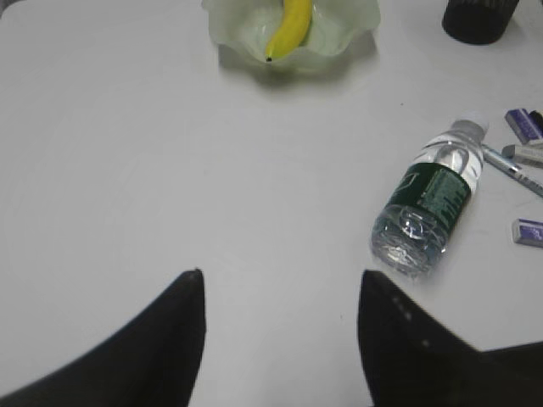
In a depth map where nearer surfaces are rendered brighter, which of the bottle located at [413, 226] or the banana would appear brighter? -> the bottle
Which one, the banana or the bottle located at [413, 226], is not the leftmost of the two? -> the bottle
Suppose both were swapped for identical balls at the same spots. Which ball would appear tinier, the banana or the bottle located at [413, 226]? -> the banana
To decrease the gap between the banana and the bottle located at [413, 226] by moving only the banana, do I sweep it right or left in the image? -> right
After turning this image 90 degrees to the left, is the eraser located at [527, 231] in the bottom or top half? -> top
